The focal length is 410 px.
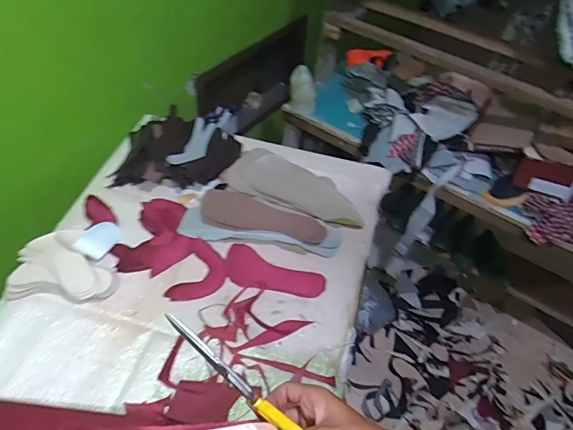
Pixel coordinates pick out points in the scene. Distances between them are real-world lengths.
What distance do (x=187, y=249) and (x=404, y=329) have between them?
1047 millimetres

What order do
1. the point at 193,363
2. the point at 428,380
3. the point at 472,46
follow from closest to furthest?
1. the point at 193,363
2. the point at 472,46
3. the point at 428,380

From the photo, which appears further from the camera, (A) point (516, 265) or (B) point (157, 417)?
(A) point (516, 265)

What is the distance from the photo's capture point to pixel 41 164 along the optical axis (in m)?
1.532

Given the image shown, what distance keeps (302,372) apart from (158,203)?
1.491 feet

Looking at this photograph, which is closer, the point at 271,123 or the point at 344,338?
the point at 344,338

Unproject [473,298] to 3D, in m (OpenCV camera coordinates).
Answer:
(0.731, 0.330, 1.657)

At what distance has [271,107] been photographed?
1872mm

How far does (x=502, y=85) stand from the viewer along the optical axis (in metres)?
1.060

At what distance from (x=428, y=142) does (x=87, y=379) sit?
97.1cm

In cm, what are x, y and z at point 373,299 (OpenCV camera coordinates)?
(29.6, 28.9, 142.7)

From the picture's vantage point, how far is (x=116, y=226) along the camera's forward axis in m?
0.809

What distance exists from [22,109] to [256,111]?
918mm

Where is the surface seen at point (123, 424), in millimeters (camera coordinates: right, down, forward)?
(-234, 301, 575)

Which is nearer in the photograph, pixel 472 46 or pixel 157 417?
pixel 157 417

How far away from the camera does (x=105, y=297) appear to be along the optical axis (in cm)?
71.3

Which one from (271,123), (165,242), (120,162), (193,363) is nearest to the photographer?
(193,363)

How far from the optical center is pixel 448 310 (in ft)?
5.290

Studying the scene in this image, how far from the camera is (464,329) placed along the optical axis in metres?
1.568

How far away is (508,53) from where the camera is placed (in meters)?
1.102

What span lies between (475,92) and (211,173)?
2.702 feet

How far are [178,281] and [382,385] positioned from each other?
96.7 cm

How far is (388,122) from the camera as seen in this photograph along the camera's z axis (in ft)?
3.878
